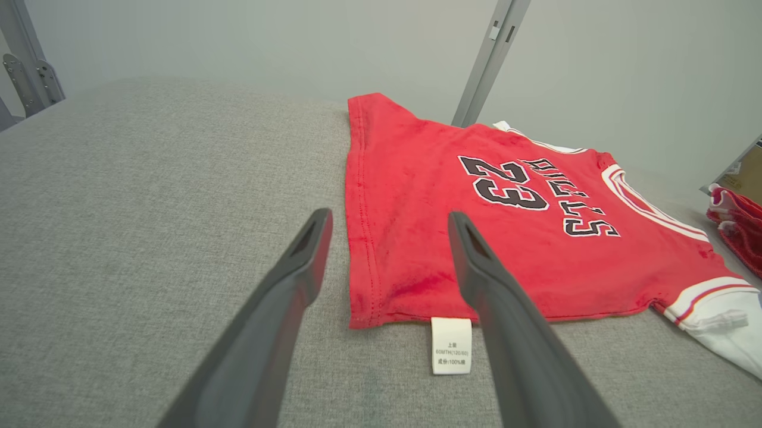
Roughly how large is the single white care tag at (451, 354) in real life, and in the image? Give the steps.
Real span ≈ 3.1 cm
Edge pixels: (451, 318), (451, 374)
Span in pixels = 374 - 318 = 56 px
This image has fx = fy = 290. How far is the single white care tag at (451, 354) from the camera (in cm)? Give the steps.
Distance = focal length · real span / span in pixels = 290 · 3.1 / 56 = 16.1 cm
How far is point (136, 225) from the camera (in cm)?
18.6
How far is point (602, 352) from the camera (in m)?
0.192
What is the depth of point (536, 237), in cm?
25.9
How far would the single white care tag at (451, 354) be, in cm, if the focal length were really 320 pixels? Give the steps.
Distance = focal length · real span / span in pixels = 320 · 3.1 / 56 = 17.7 cm
